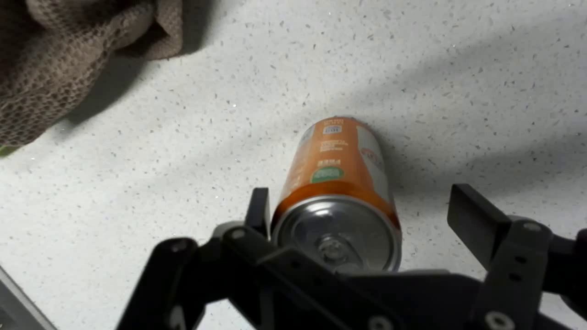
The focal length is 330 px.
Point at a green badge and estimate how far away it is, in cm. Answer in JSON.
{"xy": [329, 173], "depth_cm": 14.6}
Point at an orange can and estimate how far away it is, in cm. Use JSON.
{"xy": [335, 217], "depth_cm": 13.6}
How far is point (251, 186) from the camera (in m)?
0.25
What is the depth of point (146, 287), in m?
0.09
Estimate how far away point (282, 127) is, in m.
0.23
